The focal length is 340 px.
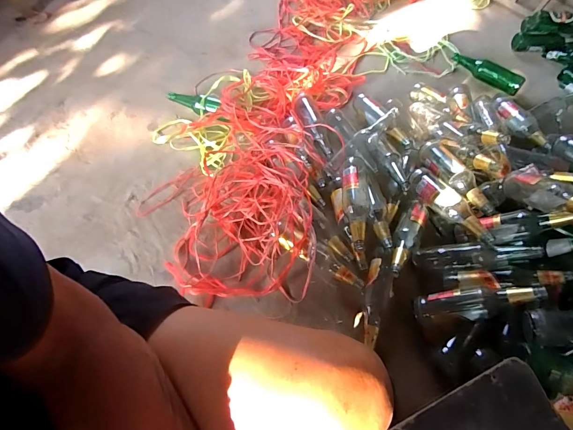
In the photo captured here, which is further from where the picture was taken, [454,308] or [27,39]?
[27,39]

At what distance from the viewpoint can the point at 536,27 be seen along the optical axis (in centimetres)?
134.1

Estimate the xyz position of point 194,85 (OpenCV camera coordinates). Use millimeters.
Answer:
(-339, -484, 1301)

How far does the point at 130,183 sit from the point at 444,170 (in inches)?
35.27

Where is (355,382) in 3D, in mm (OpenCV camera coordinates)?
(56, 133, 265)

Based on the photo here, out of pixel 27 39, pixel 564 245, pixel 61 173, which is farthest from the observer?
pixel 27 39

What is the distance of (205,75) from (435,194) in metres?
0.97

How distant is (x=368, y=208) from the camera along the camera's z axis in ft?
2.79

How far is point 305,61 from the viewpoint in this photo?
1.29 m

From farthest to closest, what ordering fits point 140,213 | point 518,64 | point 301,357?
1. point 518,64
2. point 140,213
3. point 301,357

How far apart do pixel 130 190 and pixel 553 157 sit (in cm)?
123.8

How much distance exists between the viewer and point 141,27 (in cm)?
154.1

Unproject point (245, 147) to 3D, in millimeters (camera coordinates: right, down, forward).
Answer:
(-119, -201, 1018)

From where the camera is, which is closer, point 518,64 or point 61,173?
point 61,173

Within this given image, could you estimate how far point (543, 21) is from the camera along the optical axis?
4.366ft

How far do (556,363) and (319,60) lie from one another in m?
1.20

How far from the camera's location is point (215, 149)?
1.08 meters

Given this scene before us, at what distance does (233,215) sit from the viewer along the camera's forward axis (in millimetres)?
928

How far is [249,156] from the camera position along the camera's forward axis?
985 millimetres

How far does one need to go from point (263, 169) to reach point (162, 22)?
1.05 metres

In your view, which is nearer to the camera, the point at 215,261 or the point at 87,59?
the point at 215,261

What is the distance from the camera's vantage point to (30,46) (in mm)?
1498

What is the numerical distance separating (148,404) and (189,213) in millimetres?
675
